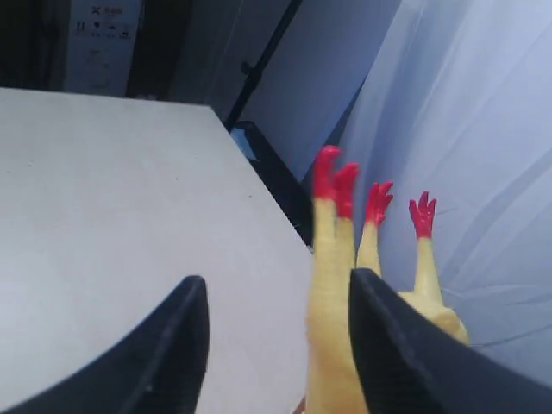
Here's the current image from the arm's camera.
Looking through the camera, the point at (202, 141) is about 29.5 inches away.
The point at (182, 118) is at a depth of 30.6 inches.
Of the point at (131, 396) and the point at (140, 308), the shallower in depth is the point at (131, 396).
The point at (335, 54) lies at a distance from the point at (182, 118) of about 15.3 inches.
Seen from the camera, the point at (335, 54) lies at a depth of 37.4 inches.
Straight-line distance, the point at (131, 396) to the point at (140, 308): 16.8 inches.
